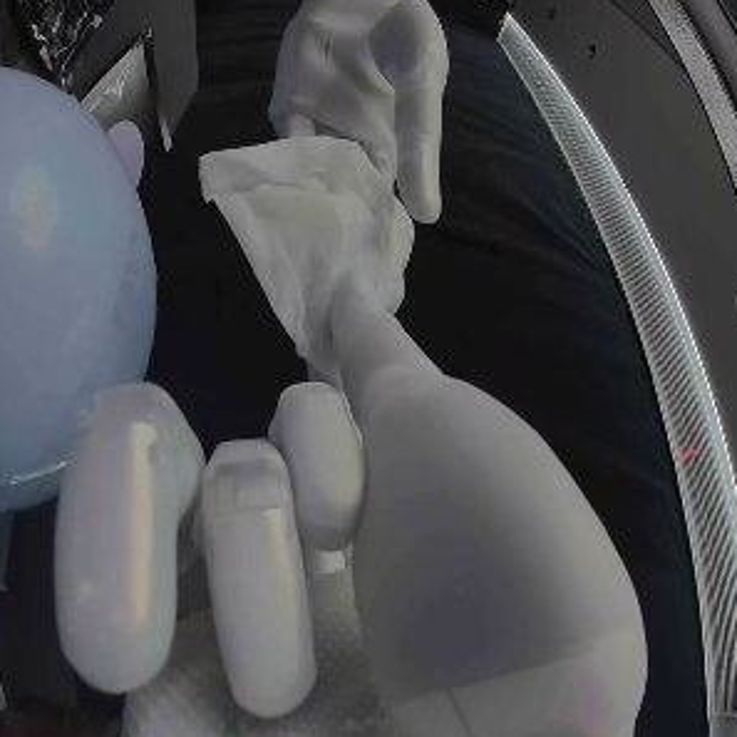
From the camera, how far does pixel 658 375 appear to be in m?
1.078

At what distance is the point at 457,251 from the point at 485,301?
159mm

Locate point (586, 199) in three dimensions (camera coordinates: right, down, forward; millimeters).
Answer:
(1125, -746, 1454)

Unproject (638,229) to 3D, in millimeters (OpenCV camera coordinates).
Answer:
(1235, -558, 1193)

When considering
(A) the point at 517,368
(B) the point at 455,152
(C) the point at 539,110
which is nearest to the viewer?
(A) the point at 517,368

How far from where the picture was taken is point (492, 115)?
1.490 metres

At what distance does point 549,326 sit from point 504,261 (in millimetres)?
234

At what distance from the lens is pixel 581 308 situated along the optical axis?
111.4 centimetres

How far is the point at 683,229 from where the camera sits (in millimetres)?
986

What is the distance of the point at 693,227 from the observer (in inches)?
36.97

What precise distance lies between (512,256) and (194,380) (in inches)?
40.32

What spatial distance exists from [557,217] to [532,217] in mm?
187

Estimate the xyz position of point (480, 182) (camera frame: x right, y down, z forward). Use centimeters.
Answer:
(42.7, -59.9, 120.7)

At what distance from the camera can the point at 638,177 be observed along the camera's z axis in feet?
3.865

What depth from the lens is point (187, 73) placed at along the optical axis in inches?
19.76

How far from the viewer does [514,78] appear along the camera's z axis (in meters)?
1.880

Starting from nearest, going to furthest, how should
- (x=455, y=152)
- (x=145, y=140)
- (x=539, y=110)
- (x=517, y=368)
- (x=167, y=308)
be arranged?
(x=145, y=140) → (x=167, y=308) → (x=517, y=368) → (x=455, y=152) → (x=539, y=110)

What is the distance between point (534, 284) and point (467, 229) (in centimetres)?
28.3

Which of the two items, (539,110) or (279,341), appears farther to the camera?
(539,110)

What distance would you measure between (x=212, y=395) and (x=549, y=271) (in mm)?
1158

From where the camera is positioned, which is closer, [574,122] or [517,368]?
[517,368]

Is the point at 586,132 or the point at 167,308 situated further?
the point at 586,132

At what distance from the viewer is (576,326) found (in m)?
1.065
